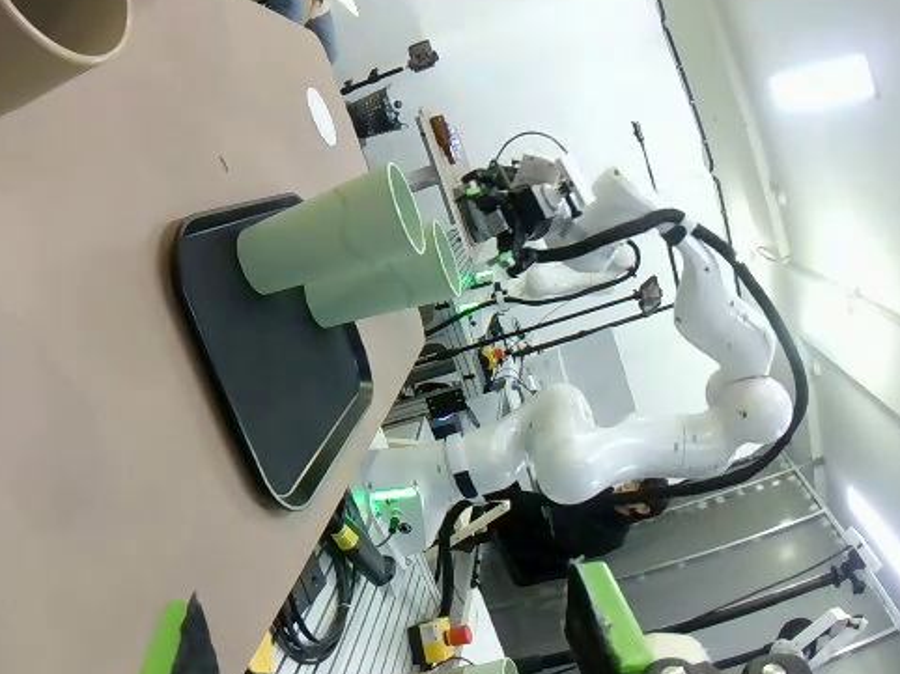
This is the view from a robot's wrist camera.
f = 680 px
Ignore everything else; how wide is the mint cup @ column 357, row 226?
roughly 7.1 cm
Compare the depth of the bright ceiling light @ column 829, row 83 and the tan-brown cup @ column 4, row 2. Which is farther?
the bright ceiling light
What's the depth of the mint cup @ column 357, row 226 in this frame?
roughly 54.8 cm
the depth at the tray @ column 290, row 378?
roughly 64.3 cm
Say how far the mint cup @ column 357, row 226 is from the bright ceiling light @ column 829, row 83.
roughly 307.4 cm
